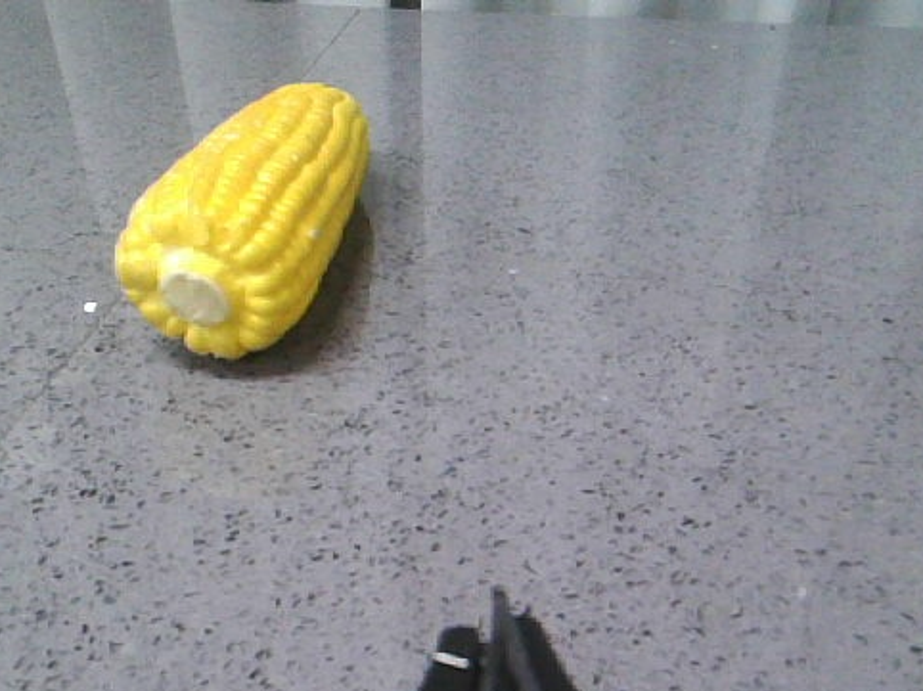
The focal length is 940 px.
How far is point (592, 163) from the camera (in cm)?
40.1
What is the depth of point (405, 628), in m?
0.184
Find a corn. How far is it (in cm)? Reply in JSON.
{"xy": [246, 221], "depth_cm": 23.9}
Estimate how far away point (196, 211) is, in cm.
23.8
